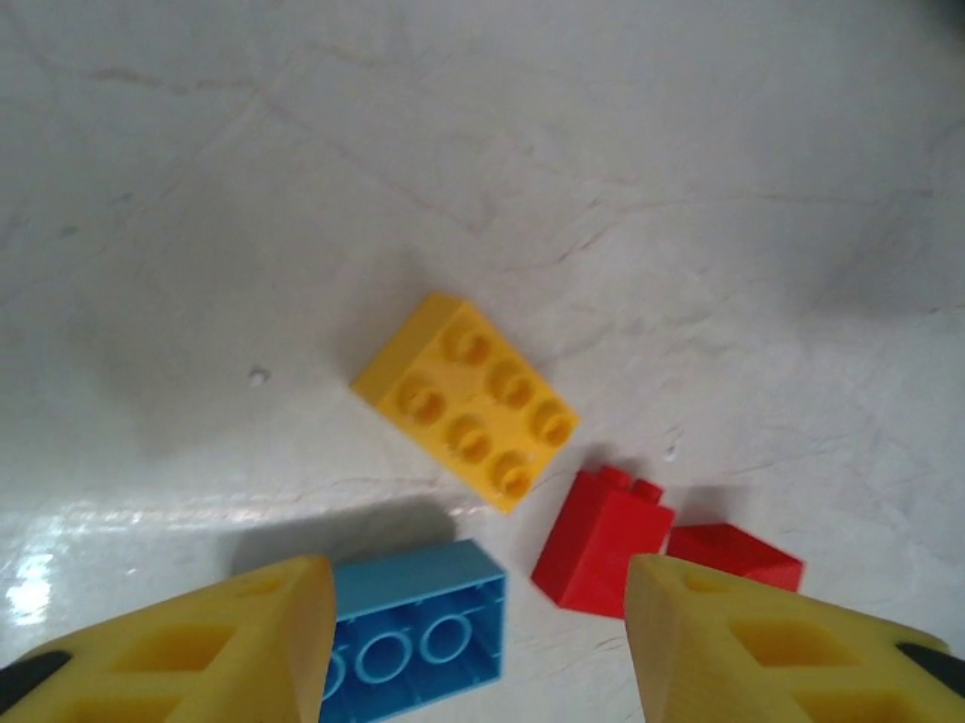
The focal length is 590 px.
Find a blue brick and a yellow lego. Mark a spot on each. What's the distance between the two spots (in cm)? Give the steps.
Blue brick: pixel (419, 613), depth ~ 14.1 cm
Yellow lego: pixel (450, 383), depth ~ 13.3 cm
Offset in the image plane ~ 5.6 cm
Depth offset = 14.1 - 13.3 = 0.8 cm
Straight-line distance = sqrt(offset in the image plane**2 + depth offset**2) = sqrt(5.6**2 + 0.8**2) = 5.7 cm
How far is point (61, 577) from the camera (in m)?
0.12
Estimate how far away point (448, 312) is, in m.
0.13
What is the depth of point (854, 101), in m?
0.21
